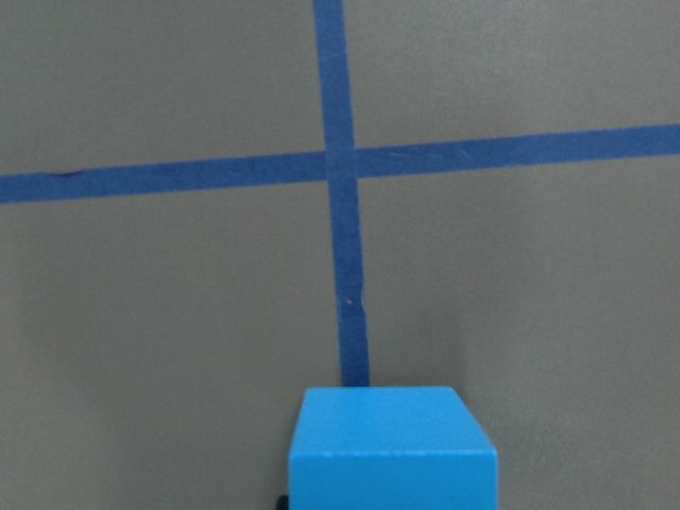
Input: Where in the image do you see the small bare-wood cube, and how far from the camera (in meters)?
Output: not found
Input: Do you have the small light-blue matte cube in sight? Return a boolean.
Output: true
